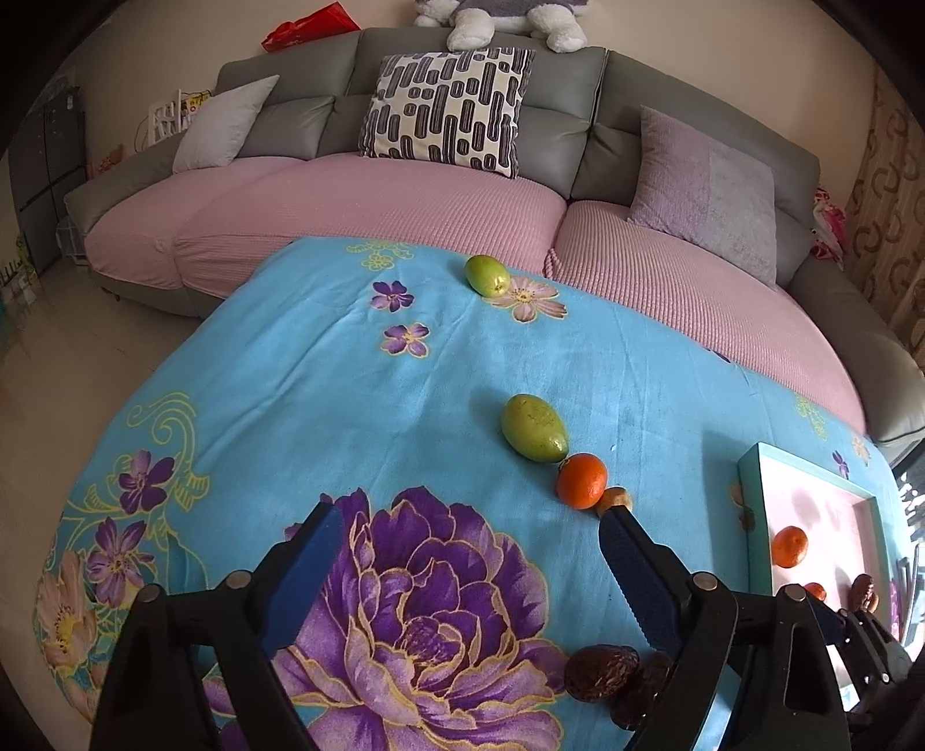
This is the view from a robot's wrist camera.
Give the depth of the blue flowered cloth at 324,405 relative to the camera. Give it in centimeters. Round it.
23 cm, roughly.
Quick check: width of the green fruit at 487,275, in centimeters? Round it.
Somewhere near 5 cm.
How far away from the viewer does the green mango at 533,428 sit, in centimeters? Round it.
The green mango at 533,428 sits about 22 cm away.
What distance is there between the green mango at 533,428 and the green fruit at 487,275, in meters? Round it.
The distance is about 0.18 m.
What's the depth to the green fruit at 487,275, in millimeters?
330 mm, roughly.
